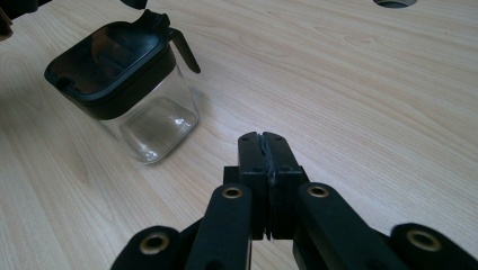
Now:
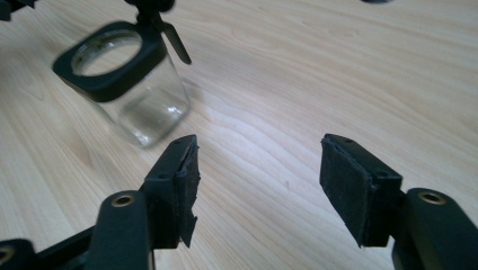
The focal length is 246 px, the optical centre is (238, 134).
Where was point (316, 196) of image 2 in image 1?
hidden
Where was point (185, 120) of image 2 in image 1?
[191, 135]
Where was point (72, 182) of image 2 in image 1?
[68, 203]
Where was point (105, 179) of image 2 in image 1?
[103, 200]
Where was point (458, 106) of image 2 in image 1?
out of view
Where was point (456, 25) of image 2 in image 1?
out of view
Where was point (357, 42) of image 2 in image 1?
[376, 50]
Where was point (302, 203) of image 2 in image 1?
hidden
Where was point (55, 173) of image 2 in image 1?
[50, 192]
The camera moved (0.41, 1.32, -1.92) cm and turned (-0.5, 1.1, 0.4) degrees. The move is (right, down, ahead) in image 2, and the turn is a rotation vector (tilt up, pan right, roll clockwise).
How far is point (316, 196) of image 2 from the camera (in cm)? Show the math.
Match in image 1: hidden, so can't triangulate
Estimated depth ≈ 18.5 cm
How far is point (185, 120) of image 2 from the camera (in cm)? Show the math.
Match in image 1: (191, 135)
Lens distortion: small
With the camera's turn undone = (191, 135) rotated by (0.5, -1.1, -0.4) degrees = (186, 133)
Disparity in y = 133 - 120 = 13 px
Pixels from centre = 133 - 134 = -1 px
Depth = (focal length · move down - pixels from centre · move ahead) / disparity = (246 · 1.32 - (-1) · (-1.92)) / 13 = (324.72 - 1.92) / 13 = 322.8 / 13 = 24.8 cm
